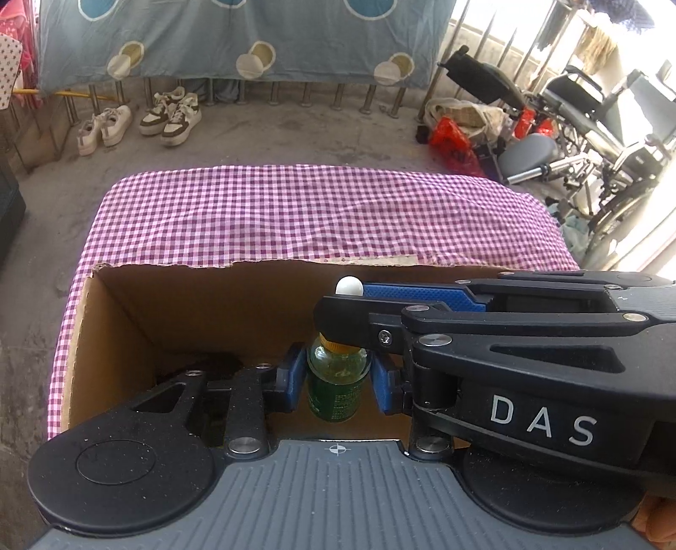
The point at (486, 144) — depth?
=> 73.3 cm
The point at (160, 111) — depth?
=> 96.5 cm
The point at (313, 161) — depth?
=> 105.5 cm
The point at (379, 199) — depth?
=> 32.3 cm
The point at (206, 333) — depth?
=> 17.3 cm
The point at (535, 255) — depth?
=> 32.6 cm
